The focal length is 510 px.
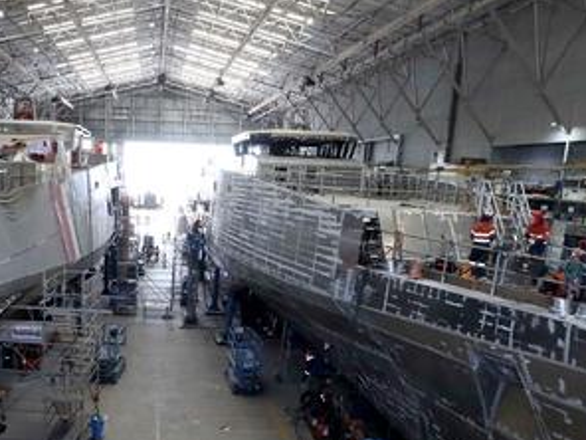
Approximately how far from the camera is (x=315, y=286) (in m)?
9.09

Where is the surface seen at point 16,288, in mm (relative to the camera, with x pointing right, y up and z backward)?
(-5051, -1257, -8516)

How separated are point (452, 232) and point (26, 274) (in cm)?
747

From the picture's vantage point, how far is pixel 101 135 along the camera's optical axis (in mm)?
42531

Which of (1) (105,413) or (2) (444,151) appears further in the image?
(2) (444,151)

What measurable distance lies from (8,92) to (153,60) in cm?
1083

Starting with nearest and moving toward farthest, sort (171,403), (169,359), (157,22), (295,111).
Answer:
(171,403), (169,359), (157,22), (295,111)

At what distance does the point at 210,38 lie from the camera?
29.1m

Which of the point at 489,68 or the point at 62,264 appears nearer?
the point at 62,264

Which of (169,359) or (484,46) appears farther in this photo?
(484,46)

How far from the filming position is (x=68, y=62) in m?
30.1

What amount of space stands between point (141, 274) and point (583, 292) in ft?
56.6

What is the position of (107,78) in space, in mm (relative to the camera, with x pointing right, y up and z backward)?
(-14123, 10847, -37178)

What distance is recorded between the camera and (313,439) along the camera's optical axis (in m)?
10.2

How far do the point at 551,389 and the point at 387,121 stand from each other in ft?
76.2

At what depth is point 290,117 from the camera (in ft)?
133

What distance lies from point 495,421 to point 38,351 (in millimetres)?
9345

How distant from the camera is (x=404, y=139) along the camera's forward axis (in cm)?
2680

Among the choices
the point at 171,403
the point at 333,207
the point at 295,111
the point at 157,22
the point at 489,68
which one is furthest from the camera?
the point at 295,111

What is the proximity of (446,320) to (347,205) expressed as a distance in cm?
318

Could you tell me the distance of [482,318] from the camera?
675cm

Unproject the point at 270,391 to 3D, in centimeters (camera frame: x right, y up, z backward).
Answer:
(-63, -399, -1216)

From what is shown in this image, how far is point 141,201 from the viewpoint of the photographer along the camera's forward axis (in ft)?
146
